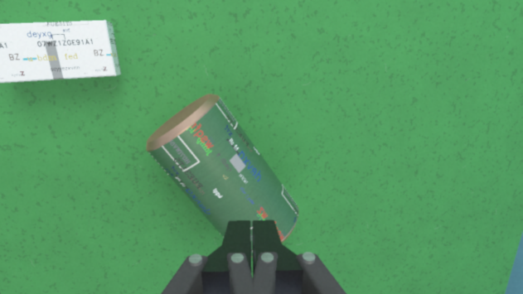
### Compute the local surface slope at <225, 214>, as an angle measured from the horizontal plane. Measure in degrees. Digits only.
24

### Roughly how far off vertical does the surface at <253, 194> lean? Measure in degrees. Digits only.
69

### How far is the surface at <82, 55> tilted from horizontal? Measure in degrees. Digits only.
0

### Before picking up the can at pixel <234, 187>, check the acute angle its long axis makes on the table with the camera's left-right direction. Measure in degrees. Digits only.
56

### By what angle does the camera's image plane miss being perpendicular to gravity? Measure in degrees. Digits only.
19

